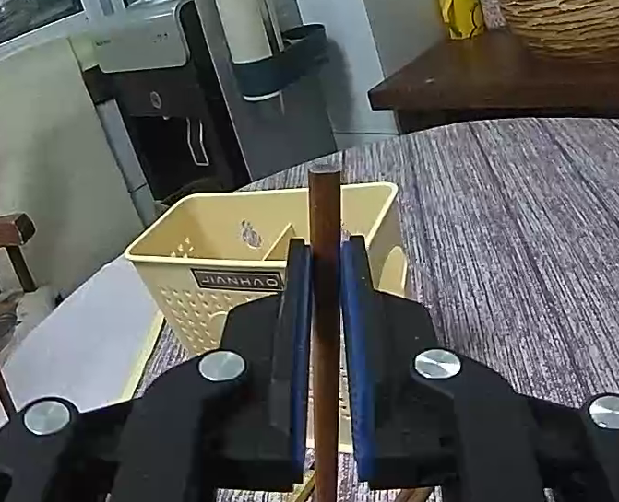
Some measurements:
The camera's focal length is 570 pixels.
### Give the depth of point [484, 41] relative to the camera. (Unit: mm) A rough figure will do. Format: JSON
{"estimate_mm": 1015}

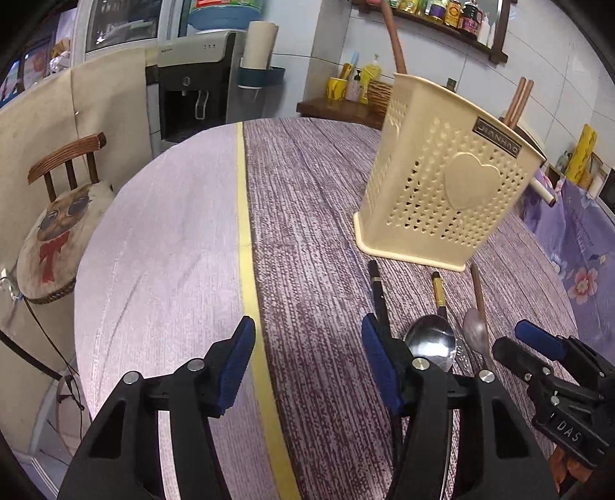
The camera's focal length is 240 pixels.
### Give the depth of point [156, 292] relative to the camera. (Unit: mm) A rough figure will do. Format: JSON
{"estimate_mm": 147}

